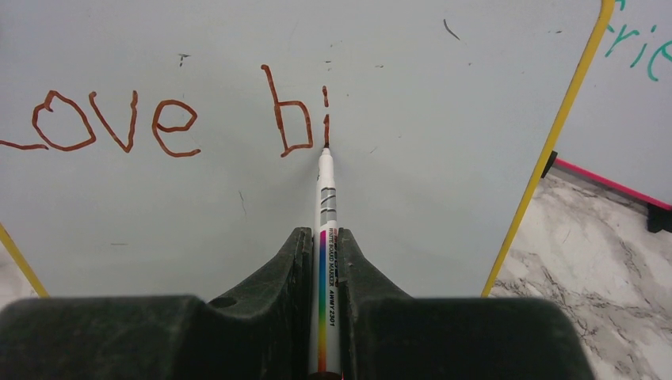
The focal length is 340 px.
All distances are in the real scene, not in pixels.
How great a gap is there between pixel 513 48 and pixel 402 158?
81 mm

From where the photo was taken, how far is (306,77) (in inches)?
6.92

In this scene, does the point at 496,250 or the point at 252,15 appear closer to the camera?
the point at 252,15

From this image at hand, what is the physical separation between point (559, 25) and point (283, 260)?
0.178 meters

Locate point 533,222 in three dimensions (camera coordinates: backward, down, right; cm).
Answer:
(-37.8, 3.3, 21.7)

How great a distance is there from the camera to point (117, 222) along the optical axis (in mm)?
217

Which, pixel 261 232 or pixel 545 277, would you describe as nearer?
pixel 261 232

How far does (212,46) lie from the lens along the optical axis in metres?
0.164

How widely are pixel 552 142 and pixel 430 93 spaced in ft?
0.286

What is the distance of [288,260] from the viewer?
102 millimetres

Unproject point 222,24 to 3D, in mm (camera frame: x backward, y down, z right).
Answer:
(-159, -79, -54)

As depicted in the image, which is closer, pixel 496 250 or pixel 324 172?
pixel 324 172

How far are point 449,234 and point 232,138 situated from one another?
160 mm

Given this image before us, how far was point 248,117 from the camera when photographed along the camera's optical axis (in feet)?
0.608

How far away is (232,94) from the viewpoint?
178mm

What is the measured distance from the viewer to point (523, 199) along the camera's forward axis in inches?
9.15

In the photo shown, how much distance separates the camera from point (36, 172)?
0.637 ft
